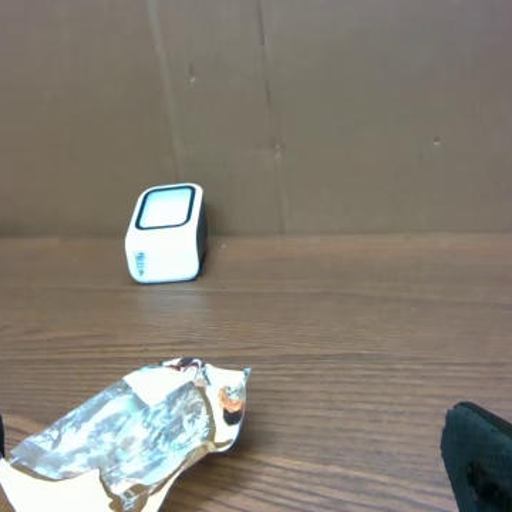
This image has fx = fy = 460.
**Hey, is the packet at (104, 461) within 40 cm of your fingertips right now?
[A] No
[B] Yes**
[B] Yes

